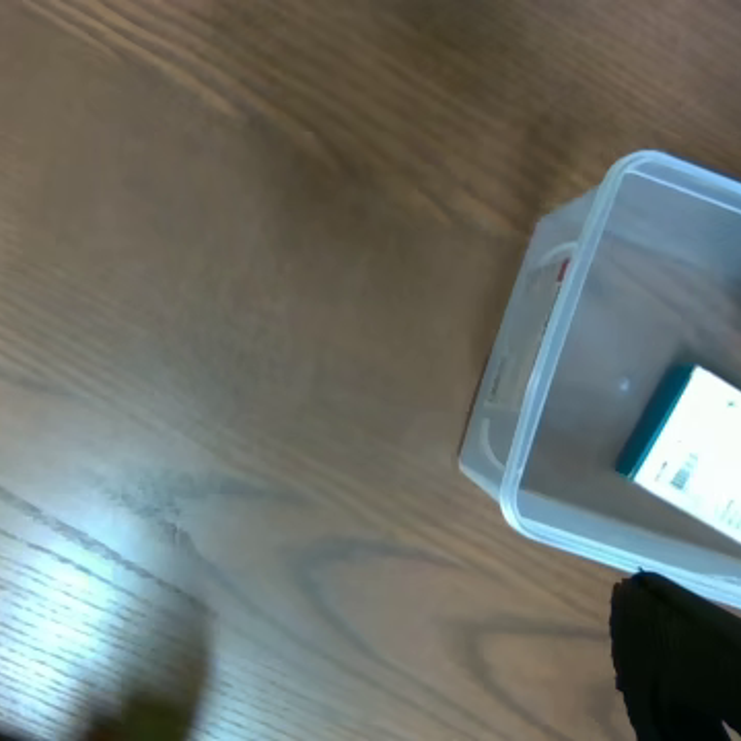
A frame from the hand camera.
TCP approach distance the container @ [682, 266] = 32.3 cm
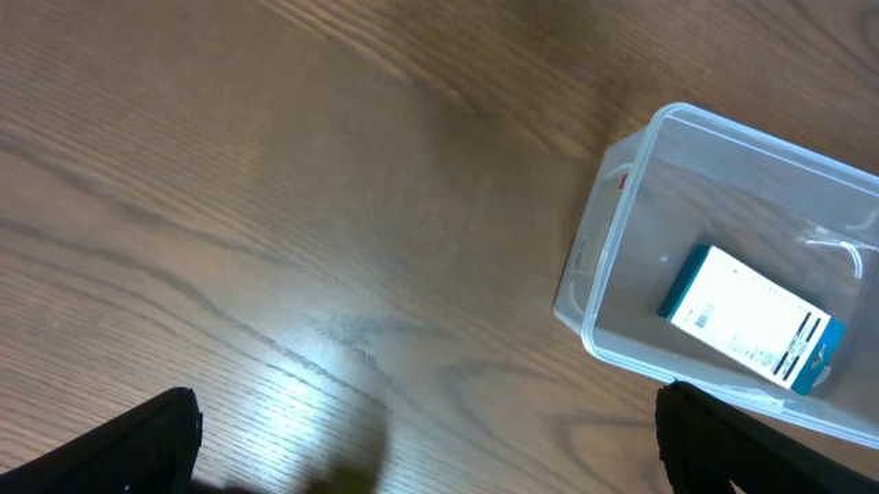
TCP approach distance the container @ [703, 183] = 32.2 cm
